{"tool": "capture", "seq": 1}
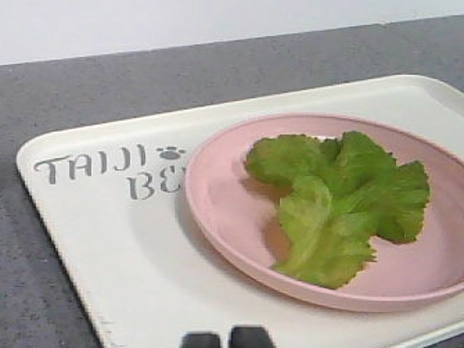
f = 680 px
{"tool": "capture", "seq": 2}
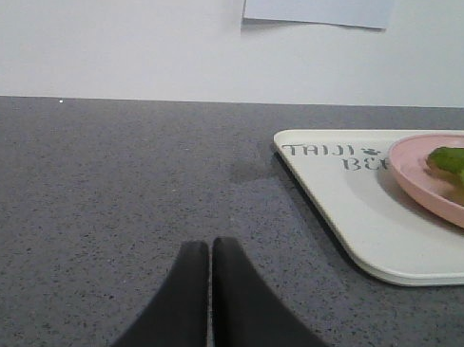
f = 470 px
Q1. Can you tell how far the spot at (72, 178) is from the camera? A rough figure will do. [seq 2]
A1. 417 millimeters

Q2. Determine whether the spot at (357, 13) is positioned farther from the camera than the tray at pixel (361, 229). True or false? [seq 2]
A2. True

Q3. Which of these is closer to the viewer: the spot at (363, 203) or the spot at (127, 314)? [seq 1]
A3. The spot at (127, 314)

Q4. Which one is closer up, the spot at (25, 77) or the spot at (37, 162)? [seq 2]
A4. The spot at (37, 162)

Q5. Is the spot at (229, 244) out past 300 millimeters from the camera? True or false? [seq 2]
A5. False

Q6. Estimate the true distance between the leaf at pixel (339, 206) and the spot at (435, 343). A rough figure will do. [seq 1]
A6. 105 millimeters

